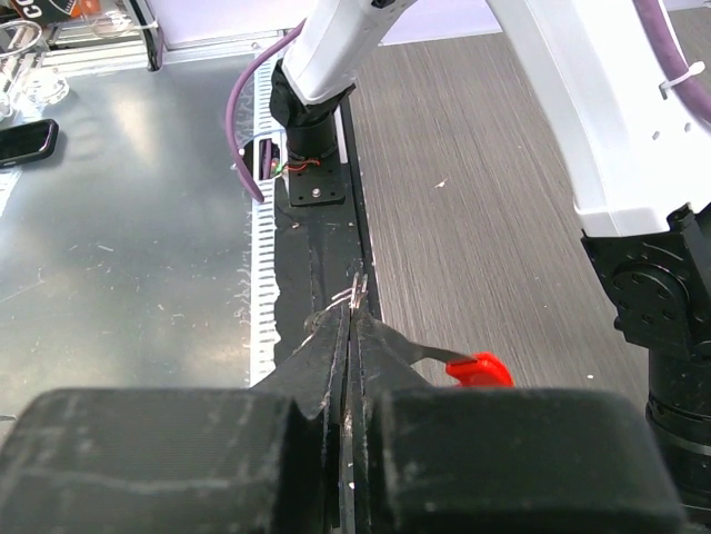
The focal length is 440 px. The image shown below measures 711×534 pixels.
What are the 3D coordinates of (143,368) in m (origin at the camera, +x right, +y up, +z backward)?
(-0.218, -0.104, -0.442)

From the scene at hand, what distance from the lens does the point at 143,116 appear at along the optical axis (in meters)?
0.658

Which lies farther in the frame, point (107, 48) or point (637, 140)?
point (107, 48)

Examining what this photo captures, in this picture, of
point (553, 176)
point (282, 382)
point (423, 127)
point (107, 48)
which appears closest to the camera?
point (282, 382)

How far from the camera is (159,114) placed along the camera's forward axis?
0.658m

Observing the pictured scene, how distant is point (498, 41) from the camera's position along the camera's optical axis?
0.705m

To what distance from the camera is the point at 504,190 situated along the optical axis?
1.766ft

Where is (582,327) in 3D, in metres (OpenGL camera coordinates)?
(0.229, -0.062, -0.439)

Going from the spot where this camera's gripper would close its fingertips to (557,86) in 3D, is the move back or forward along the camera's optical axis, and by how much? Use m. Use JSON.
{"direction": "forward", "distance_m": 0.060}

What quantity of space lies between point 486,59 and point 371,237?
0.385 meters

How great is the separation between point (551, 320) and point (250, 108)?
50.6cm

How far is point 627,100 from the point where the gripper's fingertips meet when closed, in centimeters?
16.0

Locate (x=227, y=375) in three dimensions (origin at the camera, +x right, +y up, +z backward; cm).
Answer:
(-13.0, -10.9, -43.4)

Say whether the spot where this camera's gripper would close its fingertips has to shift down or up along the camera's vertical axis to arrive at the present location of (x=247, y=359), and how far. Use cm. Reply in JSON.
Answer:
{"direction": "down", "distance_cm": 7.7}

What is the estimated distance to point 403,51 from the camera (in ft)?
2.321

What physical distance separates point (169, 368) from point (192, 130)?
14.18 inches

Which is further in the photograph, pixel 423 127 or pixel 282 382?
pixel 423 127

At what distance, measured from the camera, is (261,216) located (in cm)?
53.8

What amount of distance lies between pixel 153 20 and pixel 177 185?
33.4 centimetres

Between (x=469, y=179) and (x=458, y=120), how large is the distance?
112 millimetres

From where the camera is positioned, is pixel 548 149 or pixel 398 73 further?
pixel 398 73

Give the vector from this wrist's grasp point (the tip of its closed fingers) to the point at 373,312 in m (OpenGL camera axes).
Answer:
(0.021, -0.030, -0.315)

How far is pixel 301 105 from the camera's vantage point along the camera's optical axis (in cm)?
47.6

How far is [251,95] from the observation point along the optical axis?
0.664 m

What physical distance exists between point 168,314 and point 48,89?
506 millimetres

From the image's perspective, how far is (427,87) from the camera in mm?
655

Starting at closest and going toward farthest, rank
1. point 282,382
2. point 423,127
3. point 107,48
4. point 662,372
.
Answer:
point 282,382, point 662,372, point 423,127, point 107,48
